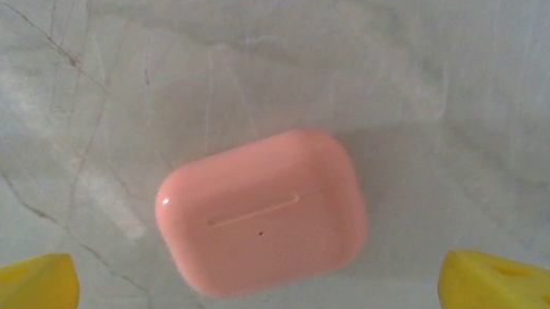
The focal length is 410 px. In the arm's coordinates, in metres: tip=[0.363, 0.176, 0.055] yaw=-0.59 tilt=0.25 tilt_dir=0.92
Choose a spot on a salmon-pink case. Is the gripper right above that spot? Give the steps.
Salmon-pink case: pixel (266, 213)
Where the gripper would land: (255, 229)
Offset right in the picture ≈ 0.004 m
Offset up in the picture ≈ 0.005 m
Picture right, in the arm's axes = (cos(yaw), sin(yaw)) = (cos(-0.59), sin(-0.59)) = (0.831, -0.556)
Picture up, in the arm's axes = (-sin(yaw), cos(yaw)) = (0.556, 0.831)
Move = offset right * picture right + offset up * picture up = 0.004 * (0.831, -0.556) + 0.005 * (0.556, 0.831) = (0.006, 0.002) m
New position = tip + move = (0.363, 0.176) + (0.006, 0.002) = (0.369, 0.178) m
Distance to move = sqrt(0.006^2 + 0.002^2) = 0.006 m
Lined up (within 0.02 m)? 0.006 < 0.02, so yes
